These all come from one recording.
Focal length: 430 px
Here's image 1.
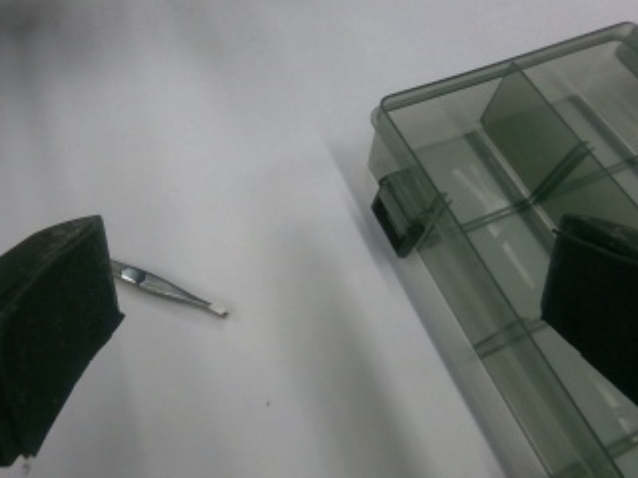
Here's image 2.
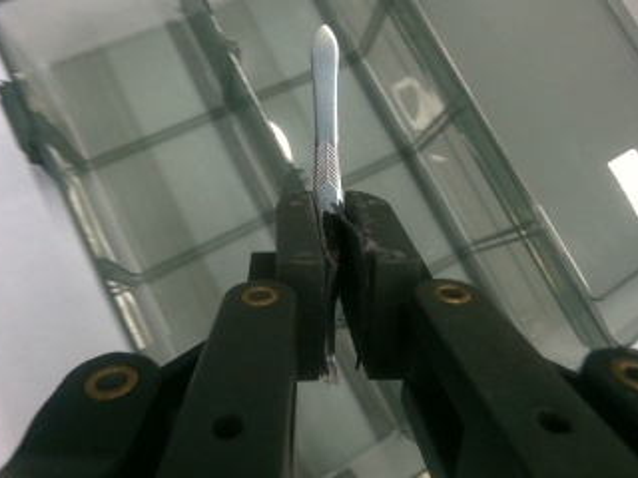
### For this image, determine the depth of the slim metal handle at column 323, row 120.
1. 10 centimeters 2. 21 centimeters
1

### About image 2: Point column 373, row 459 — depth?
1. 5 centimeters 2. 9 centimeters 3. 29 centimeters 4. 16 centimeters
4

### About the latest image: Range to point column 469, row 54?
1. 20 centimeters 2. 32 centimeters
1

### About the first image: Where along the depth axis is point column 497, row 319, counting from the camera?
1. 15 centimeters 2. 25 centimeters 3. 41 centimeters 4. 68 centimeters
1

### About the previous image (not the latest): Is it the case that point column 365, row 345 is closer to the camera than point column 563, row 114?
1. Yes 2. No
1

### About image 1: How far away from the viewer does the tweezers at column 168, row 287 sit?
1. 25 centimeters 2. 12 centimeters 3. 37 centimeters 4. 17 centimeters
4

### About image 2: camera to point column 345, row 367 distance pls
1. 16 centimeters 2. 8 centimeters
1

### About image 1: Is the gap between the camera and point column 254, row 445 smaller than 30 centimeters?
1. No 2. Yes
2

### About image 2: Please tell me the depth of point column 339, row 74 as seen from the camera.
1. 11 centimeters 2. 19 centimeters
2

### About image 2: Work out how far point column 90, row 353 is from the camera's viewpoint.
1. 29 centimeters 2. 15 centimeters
2

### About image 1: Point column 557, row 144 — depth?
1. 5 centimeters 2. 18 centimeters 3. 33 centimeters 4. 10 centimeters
2

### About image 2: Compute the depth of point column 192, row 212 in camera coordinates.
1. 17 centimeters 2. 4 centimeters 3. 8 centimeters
1

